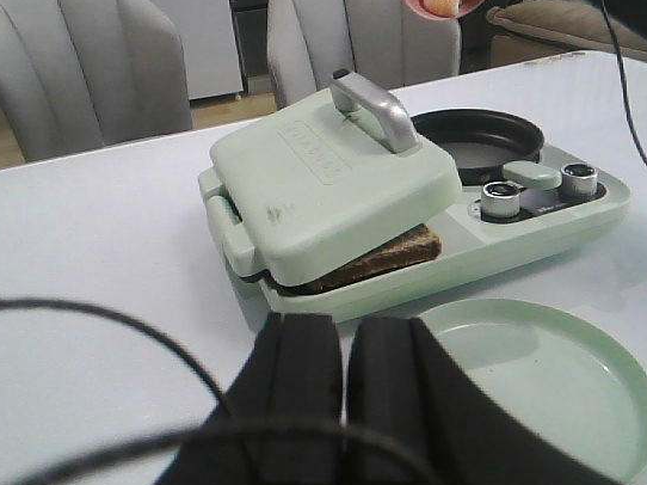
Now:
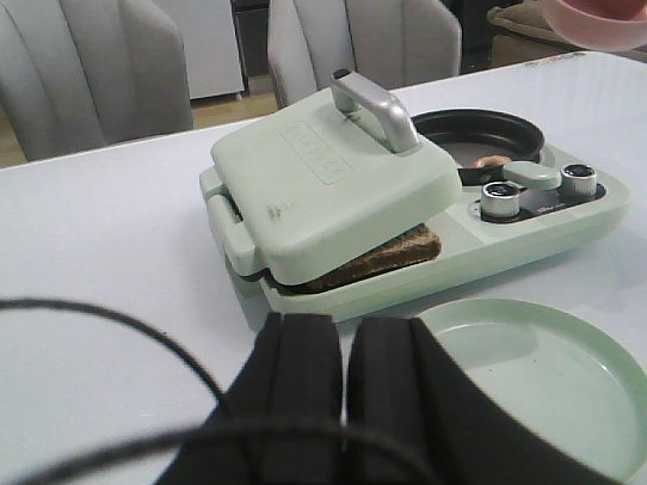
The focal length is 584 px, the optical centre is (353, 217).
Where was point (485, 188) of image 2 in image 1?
[485, 187]
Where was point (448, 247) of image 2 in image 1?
[448, 248]
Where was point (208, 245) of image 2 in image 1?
[207, 246]
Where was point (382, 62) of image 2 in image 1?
[381, 62]
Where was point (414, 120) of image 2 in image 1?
[414, 120]
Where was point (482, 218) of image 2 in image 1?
[483, 218]
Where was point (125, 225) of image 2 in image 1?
[125, 226]
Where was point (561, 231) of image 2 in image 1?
[561, 230]
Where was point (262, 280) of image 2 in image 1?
[261, 281]
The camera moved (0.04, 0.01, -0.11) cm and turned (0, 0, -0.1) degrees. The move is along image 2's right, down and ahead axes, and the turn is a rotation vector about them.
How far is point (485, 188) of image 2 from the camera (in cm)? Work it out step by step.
Match in image 1: (485, 187)
Lens distortion: small
Corrected for the turn = (485, 187) rotated by (0, 0, 0.1) degrees = (485, 187)
Shift in y = 187 - 188 = -1 px, too small to triangulate
Estimated depth ≈ 51.8 cm
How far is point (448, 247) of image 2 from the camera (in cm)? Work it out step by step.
Match in image 1: (448, 248)
Lens distortion: small
Corrected for the turn = (448, 248) rotated by (0, 0, 0.1) degrees = (448, 248)
Shift in y = 248 - 247 = 1 px, too small to triangulate
Estimated depth ≈ 47.9 cm
